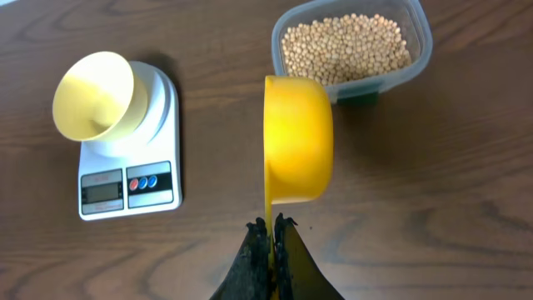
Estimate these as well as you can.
Pushing the scale seen at (128, 173) rightward: does that bring it nearer the image centre? Answer in JSON.
Answer:
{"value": "yes"}
Suppose someone pokes the scale seen at (128, 173) so it slides right in the picture; does it go away from the centre or toward the centre of the frame? Answer in JSON.
Answer:
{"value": "toward the centre"}
